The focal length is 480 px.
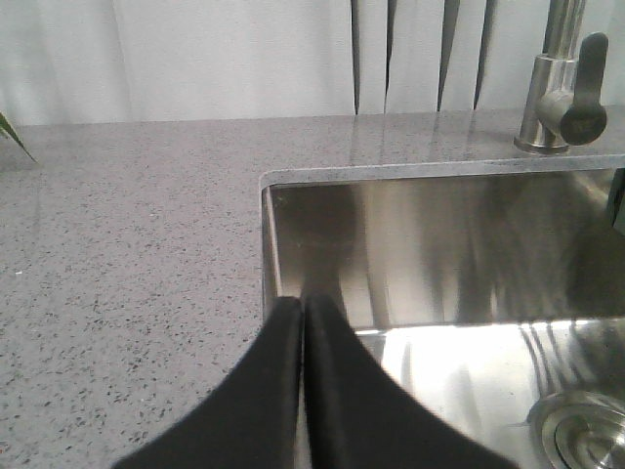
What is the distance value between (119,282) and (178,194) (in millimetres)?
130

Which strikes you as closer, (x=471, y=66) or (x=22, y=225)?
(x=22, y=225)

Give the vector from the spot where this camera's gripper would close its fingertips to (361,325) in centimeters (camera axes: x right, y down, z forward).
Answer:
(7.4, 10.1, 44.8)

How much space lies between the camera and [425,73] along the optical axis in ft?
1.967

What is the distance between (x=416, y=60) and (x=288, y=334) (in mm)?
560

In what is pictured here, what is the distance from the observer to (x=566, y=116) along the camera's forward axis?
43.1cm

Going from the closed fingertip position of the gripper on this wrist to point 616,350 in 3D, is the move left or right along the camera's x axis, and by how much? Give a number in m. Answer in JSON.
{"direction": "right", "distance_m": 0.272}

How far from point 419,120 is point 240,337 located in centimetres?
41.5

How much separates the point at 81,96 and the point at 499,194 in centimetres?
49.5

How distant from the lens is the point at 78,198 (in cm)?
42.2

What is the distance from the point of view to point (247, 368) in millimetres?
83

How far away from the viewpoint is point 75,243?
0.354 meters

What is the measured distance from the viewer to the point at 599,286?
55.3 cm

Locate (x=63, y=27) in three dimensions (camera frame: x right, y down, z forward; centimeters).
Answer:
(-26.7, -21.4, 55.1)

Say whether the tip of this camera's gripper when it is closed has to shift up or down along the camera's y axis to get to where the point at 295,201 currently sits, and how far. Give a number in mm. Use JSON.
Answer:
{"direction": "up", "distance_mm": 43}

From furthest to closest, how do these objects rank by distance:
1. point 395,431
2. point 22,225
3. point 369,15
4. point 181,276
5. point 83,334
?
1. point 369,15
2. point 22,225
3. point 181,276
4. point 83,334
5. point 395,431

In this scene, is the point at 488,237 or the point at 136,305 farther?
the point at 488,237

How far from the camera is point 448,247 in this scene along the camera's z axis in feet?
1.701

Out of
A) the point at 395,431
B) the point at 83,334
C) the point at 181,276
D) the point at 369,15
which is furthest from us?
the point at 369,15

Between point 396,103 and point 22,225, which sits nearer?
point 22,225

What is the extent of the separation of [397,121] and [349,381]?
1.776 feet

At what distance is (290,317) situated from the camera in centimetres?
10.3

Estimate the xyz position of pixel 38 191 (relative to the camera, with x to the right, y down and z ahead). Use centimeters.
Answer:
(-23.3, -2.1, 43.5)

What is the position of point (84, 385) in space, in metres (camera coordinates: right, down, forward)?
(-0.105, 0.084, 0.238)

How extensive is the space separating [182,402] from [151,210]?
0.669ft

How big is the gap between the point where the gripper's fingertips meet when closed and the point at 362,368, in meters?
0.039

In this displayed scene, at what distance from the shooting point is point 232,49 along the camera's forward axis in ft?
1.899
